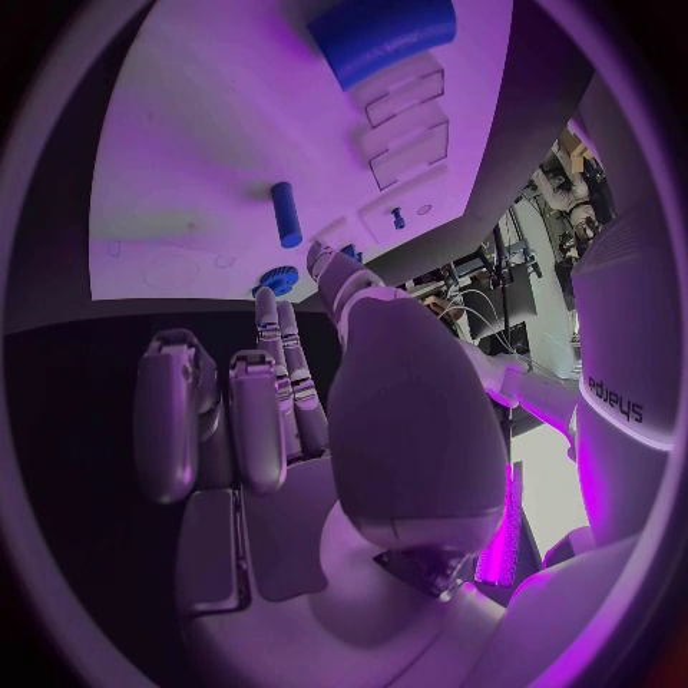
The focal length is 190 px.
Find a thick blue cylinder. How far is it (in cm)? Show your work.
Pixel: (283, 197)
Endpoints: (279, 182), (292, 247)
Apparent span = sqrt((292 - 279)^2 + (247 - 182)^2) = 66 px
Real span: about 4.4 cm
Depth = focal length * real span / apparent span = 190 * 4.4 / 66 = 12.7 cm
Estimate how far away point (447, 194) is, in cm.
20.5
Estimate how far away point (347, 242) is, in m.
0.25
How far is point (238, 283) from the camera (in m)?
0.24
